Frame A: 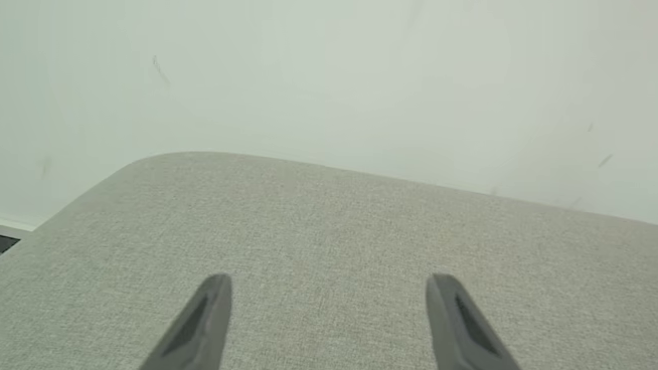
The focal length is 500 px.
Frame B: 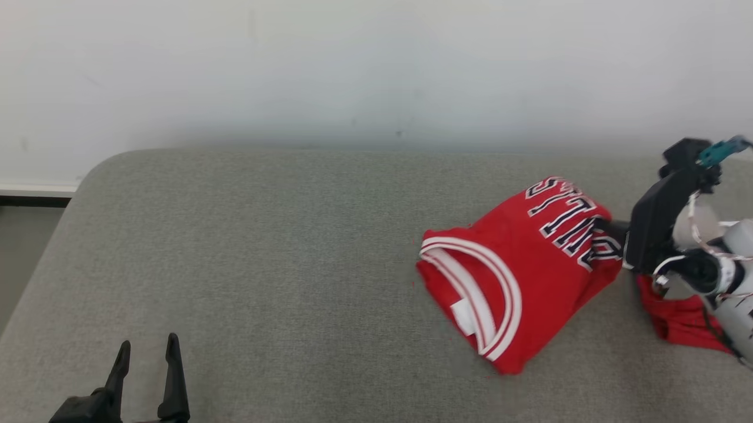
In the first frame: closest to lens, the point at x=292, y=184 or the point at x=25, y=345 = point at x=25, y=345
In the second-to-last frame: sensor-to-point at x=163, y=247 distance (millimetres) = 317
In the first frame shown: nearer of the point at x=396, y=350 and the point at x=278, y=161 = point at x=396, y=350
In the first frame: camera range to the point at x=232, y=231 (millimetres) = 338
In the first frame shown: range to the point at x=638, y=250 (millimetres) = 366
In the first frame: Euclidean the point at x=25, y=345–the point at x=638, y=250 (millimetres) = 410
